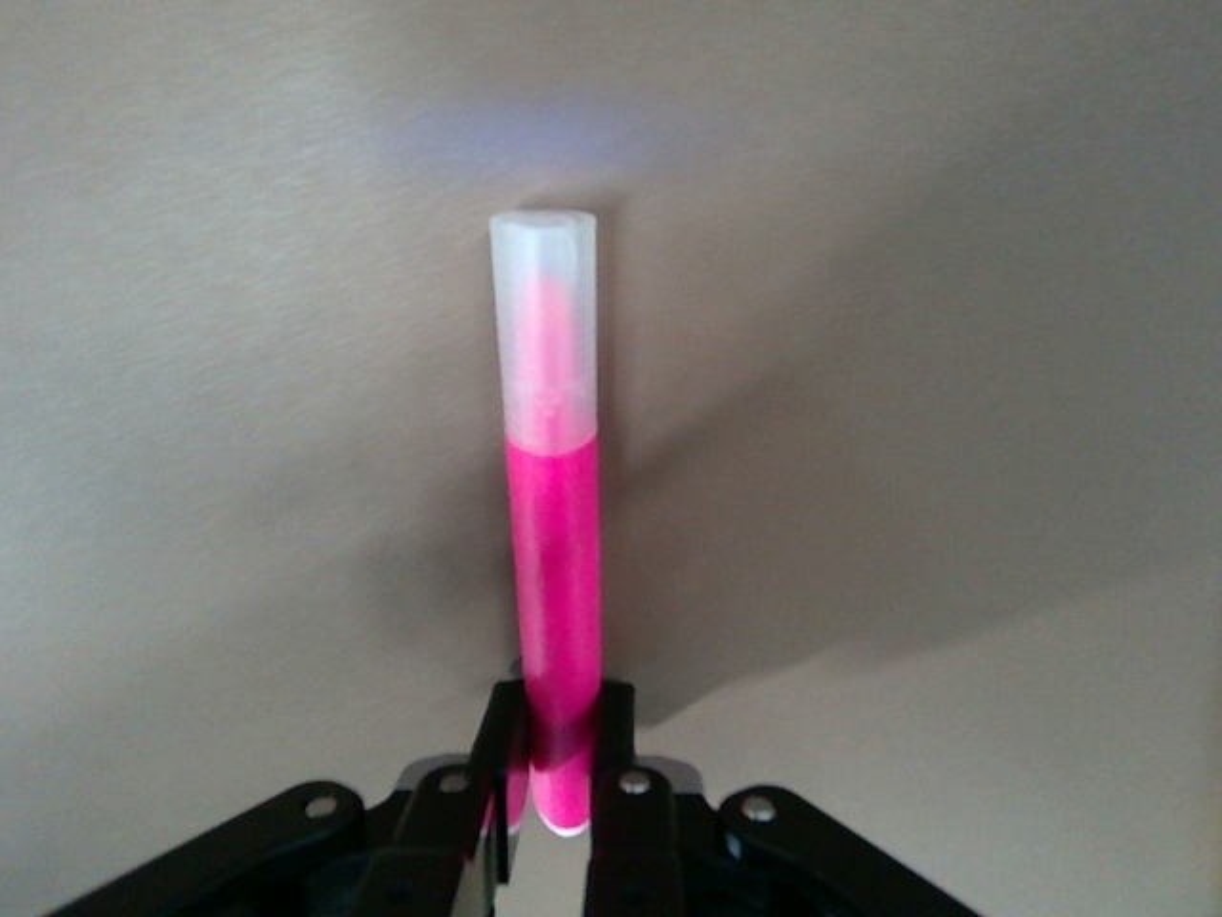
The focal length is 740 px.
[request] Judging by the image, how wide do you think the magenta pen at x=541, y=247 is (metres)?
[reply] I'd estimate 0.015 metres.
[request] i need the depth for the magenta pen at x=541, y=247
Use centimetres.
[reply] The depth is 10.5 centimetres.
